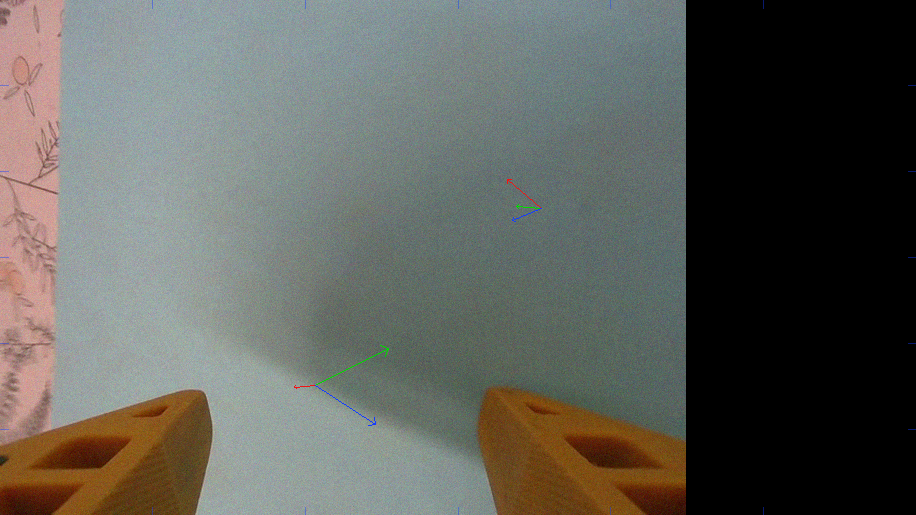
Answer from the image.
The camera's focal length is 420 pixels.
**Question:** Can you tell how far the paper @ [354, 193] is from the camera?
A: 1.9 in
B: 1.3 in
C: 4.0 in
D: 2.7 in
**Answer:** C

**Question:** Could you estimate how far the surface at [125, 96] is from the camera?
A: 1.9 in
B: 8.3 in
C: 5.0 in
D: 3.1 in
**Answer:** C

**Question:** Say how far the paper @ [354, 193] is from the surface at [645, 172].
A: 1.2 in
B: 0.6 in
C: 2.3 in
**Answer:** C

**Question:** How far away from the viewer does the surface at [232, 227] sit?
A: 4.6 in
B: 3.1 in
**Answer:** A

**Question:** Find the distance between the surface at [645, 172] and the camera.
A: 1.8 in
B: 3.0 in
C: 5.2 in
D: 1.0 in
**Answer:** B

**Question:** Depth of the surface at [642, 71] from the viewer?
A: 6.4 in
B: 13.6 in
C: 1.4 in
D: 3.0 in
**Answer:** D

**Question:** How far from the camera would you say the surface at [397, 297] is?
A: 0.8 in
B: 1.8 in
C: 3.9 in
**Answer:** C

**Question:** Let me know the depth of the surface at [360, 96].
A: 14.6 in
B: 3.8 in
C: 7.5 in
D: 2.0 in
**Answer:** B

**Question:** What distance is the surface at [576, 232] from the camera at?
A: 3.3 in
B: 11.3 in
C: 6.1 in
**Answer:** A

